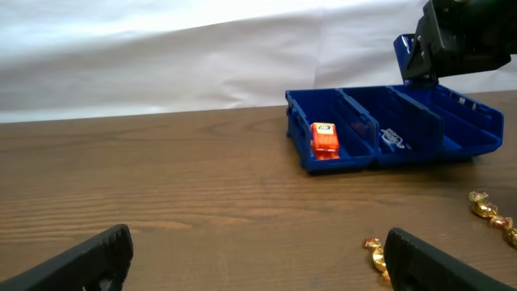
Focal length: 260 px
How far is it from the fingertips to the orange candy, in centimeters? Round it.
33 centimetres
